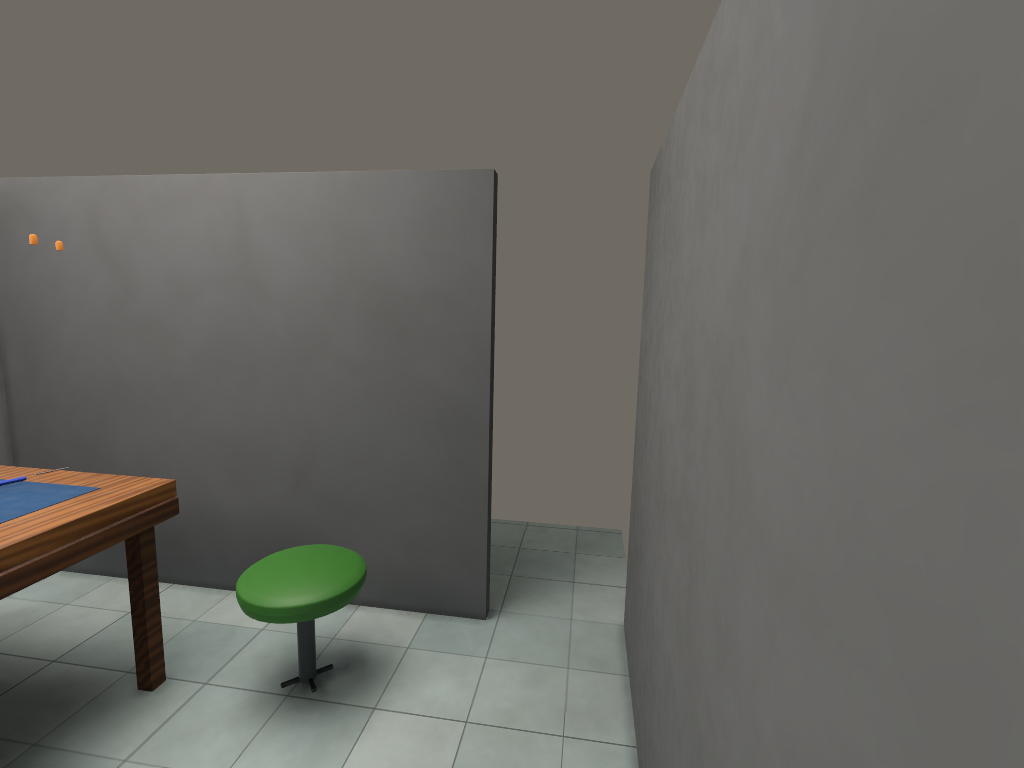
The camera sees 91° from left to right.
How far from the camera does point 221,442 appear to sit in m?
2.31

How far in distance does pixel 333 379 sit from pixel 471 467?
0.71 m

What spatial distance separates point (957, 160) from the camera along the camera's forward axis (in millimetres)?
289

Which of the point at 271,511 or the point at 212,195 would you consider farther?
the point at 271,511

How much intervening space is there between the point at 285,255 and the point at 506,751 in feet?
6.61

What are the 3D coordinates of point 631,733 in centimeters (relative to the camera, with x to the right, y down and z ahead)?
(38.9, 113.7, 164.6)

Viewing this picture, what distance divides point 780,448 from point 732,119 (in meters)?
0.54

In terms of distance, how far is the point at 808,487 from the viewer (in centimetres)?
46.1

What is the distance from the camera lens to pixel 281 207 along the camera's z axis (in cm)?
212.2

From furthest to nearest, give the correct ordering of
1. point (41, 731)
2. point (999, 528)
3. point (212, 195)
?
point (212, 195)
point (41, 731)
point (999, 528)

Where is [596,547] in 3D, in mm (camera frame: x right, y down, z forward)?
(494, 956, 2959)

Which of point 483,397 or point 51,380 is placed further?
point 51,380

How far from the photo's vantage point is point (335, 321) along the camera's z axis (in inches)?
84.76

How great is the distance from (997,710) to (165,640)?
2.59 meters

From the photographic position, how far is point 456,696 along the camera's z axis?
178.6cm

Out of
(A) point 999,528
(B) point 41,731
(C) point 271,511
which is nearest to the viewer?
(A) point 999,528

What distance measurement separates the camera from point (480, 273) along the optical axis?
203.1 cm

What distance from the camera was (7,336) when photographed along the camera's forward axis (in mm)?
2417

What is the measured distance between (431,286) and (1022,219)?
6.366 feet

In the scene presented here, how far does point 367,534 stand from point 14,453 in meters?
1.86

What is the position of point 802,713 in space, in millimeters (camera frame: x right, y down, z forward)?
(260, 295, 453)

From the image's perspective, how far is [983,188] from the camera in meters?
0.27

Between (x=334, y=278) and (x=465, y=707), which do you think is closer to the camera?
(x=465, y=707)
